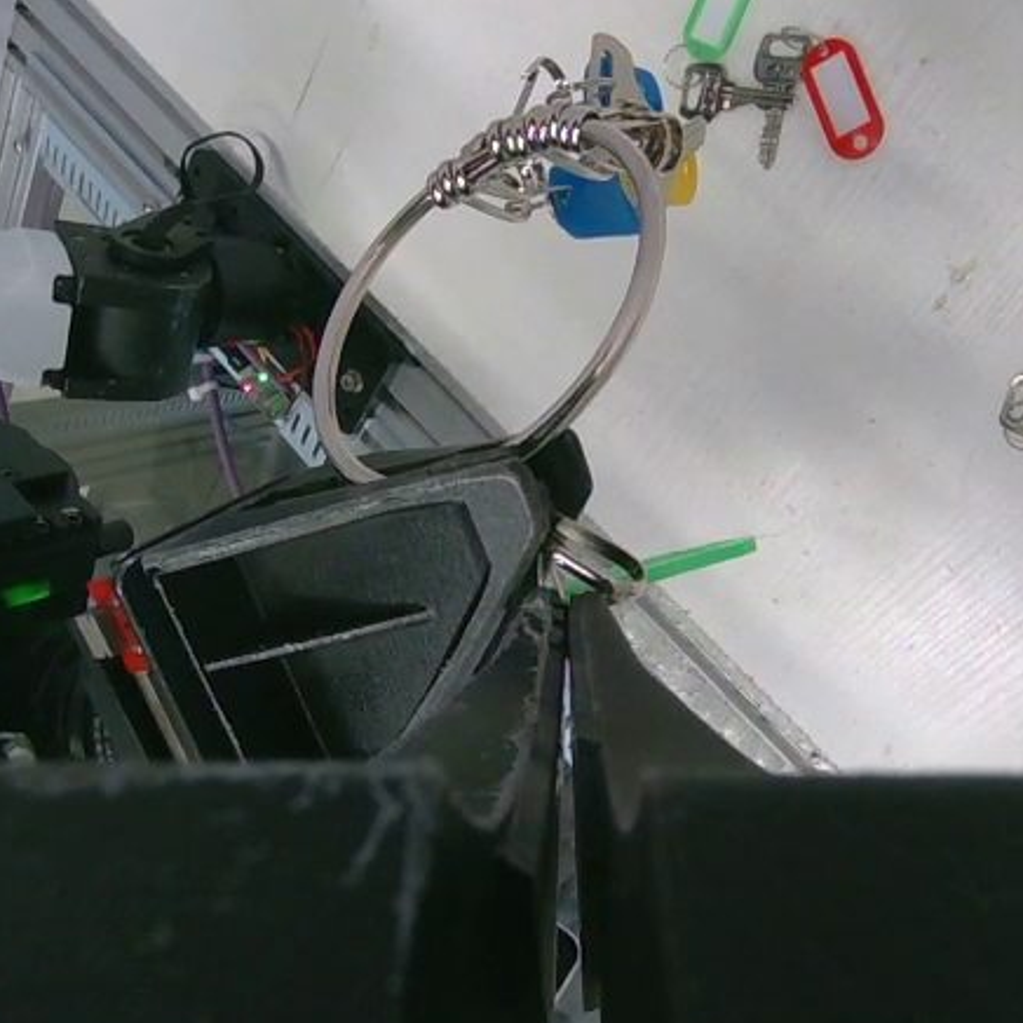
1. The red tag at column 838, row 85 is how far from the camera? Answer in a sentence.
The distance between the camera and the red tag at column 838, row 85 comes out to 363 millimeters.
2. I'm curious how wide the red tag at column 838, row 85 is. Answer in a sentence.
The red tag at column 838, row 85 is roughly 22 millimeters across.
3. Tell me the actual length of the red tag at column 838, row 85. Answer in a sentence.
In the real world, the longest dimension of the red tag at column 838, row 85 is about 48 millimeters.
